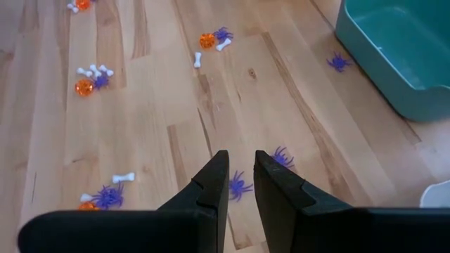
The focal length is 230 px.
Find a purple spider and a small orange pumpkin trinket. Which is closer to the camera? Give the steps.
Purple spider: at (238, 189), depth ≈ 24.5 cm
Small orange pumpkin trinket: at (83, 86), depth ≈ 32.0 cm
Compare the depths: 24.5 < 32.0
Answer: purple spider
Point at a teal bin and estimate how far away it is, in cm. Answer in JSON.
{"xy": [392, 31], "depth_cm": 31.7}
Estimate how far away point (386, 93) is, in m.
0.26
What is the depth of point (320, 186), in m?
0.24
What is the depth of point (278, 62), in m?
0.32
